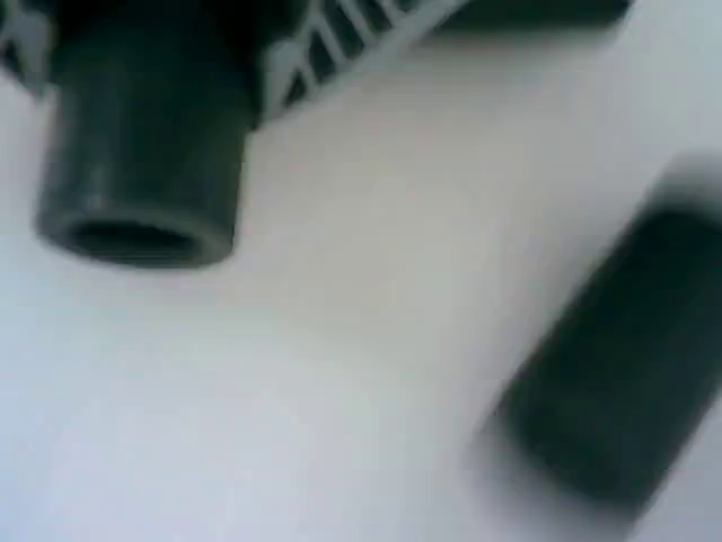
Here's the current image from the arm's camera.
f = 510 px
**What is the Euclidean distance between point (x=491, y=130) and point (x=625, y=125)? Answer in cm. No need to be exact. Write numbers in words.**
Three centimetres

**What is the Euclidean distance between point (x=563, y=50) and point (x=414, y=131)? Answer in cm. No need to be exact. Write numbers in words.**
Four centimetres

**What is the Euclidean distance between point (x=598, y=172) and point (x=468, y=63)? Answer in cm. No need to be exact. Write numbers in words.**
Four centimetres

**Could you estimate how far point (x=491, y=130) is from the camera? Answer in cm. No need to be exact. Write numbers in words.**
Thirteen centimetres

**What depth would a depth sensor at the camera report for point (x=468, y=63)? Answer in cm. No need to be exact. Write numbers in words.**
Twelve centimetres

